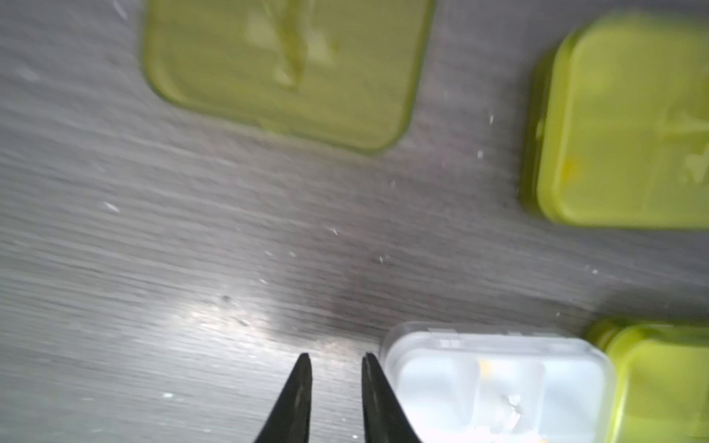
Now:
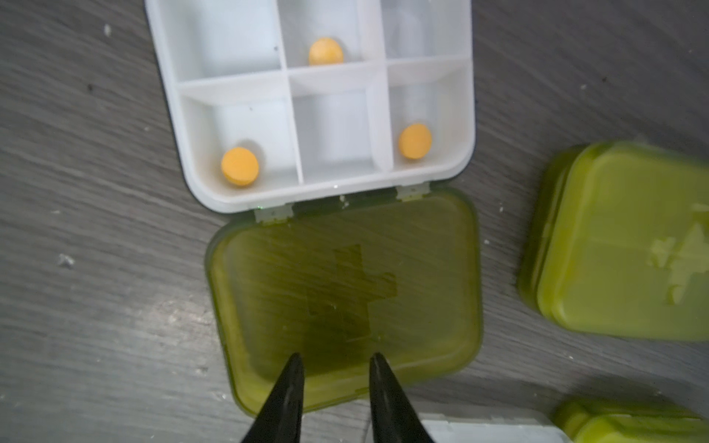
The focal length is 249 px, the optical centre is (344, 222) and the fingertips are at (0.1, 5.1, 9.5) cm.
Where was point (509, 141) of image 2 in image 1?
[491, 48]
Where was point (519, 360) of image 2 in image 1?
[535, 277]
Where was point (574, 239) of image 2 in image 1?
[567, 132]
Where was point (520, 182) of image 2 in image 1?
[508, 89]
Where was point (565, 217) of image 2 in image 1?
[555, 112]
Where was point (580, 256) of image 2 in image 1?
[577, 148]
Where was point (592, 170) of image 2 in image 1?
[575, 54]
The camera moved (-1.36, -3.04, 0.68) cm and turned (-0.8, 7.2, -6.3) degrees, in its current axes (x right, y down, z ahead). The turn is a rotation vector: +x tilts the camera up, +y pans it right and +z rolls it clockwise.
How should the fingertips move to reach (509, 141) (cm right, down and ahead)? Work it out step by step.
In image 1: (491, 48)
Lens distortion: small
Corrected for the turn = (491, 48) rotated by (0.8, -7.2, 6.3) degrees = (469, 69)
Shift in y = 69 - 141 = -72 px
Pixels from centre = 69 - 222 = -153 px
Depth = (focal length * move down - pixels from centre * move ahead) / shift = (249 * (-3.04) - (-153) * 0.68) / (-72) = (-756.96 - (-104.04)) / (-72) = -652.92 / (-72) = 9.1 cm
Right of the camera ≈ 6.1 cm
Down from the camera ≈ -2.8 cm
From the fingertips = (right, down, depth) - fingertips = (6.1, -2.8, 9.1) - (0.1, 5.1, 9.5) = (6.0, -7.9, -0.4) cm
Between the fingers? no
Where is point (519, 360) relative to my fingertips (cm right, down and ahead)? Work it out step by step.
In image 1: (535, 277)
Lens distortion: small, but non-square pixels can throw off triangulation
Depth ≈ 11.6 cm
Right of the camera ≈ 8.2 cm
Down from the camera ≈ 6.0 cm
From the fingertips = (right, down, depth) - fingertips = (8.2, 6.0, 11.6) - (0.1, 5.1, 9.5) = (8.1, 0.9, 2.1) cm
Between the fingers? no
